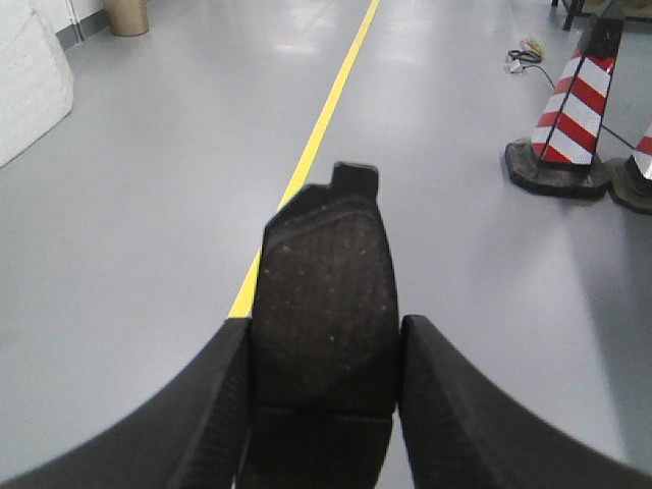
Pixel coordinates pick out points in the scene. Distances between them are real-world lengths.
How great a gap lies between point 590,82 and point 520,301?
873 mm

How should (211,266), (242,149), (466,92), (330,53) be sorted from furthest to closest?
(330,53) → (466,92) → (242,149) → (211,266)

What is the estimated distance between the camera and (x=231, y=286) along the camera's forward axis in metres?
1.510

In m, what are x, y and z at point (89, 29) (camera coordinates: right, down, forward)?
(-1.482, -1.253, 3.177)

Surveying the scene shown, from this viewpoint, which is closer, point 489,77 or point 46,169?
point 46,169

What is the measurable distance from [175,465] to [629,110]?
297.6cm

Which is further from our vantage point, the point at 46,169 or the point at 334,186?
the point at 46,169

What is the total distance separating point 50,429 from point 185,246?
666 millimetres

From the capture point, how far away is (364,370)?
12.6 cm

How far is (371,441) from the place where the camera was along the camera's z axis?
13.4 centimetres

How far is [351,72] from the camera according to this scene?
2.827 metres

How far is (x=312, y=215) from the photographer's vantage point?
136 mm

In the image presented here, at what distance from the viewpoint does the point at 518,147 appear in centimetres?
212.9

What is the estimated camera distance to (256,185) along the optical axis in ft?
6.344

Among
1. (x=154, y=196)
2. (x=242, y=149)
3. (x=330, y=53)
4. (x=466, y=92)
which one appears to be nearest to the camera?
(x=154, y=196)

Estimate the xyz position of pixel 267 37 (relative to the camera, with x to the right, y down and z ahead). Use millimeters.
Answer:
(-373, -1238, 3262)

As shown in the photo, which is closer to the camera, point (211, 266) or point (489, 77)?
point (211, 266)

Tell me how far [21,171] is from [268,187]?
0.986 m

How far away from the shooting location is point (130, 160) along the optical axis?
2.066 metres

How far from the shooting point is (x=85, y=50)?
304.1 cm

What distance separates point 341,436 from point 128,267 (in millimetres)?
1567

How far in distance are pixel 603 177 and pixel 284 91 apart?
5.062 feet

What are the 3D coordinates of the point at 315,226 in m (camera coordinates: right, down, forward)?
(-0.003, 0.000, 0.133)
